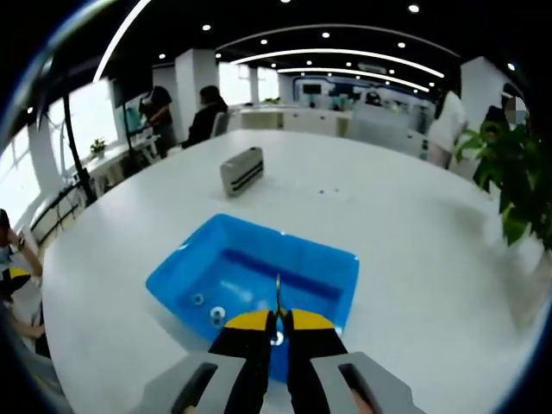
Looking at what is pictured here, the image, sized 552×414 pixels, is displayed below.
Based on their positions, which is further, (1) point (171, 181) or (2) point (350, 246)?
(1) point (171, 181)

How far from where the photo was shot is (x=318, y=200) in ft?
1.081

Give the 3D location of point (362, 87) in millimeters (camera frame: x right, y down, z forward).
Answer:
(2353, -3713, 3712)

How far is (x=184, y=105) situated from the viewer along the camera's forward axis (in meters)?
2.866

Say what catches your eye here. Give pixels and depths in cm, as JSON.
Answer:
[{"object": "blue container", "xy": [260, 263], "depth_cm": 21.2}]

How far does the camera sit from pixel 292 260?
18.9cm

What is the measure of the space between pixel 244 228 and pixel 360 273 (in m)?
0.147

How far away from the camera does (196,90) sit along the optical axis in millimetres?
2652

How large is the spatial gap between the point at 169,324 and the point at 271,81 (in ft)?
21.727

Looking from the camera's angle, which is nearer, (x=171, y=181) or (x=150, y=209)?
(x=150, y=209)

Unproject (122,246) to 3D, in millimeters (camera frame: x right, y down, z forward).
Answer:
(-281, 47, 239)

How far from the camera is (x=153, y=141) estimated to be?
5.348ft

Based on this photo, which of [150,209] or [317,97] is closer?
[150,209]

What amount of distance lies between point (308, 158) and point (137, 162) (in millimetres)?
1827

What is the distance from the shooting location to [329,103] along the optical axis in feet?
14.190

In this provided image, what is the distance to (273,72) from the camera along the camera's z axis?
4602 mm

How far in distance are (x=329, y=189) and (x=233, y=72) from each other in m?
5.548

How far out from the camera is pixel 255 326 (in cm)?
8.0
